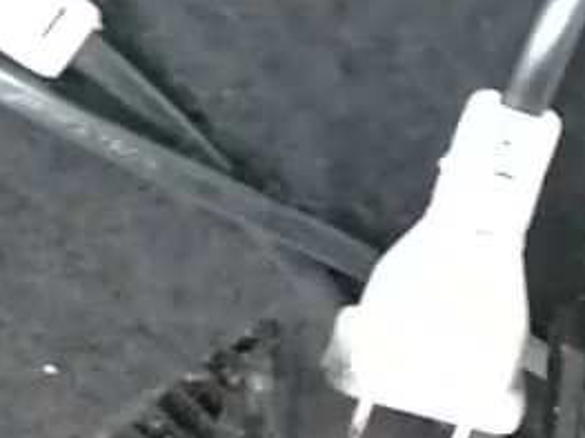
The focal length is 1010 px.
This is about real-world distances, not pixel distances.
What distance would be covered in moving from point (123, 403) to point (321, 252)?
39 mm

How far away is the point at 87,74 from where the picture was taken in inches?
4.72

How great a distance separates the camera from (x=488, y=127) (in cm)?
11.1

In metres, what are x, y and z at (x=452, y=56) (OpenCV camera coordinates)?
(0.018, -0.018, 0.113)

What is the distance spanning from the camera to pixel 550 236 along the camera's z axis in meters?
0.123

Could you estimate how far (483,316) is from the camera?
112mm

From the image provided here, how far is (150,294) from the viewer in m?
0.135

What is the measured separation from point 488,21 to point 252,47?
0.027m

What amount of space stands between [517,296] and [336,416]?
0.039 metres

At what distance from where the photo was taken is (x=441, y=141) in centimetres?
11.9

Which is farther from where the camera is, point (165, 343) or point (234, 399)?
point (165, 343)

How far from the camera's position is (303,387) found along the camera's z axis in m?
0.140

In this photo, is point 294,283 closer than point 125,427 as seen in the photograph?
No

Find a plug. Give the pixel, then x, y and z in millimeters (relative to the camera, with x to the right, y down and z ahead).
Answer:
(443, 294), at (17, 8, 112)

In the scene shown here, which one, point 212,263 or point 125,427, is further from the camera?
point 212,263

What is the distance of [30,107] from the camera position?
122 mm

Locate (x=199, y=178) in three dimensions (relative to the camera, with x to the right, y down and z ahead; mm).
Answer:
(-11, -5, 124)

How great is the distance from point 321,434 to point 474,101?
0.056m
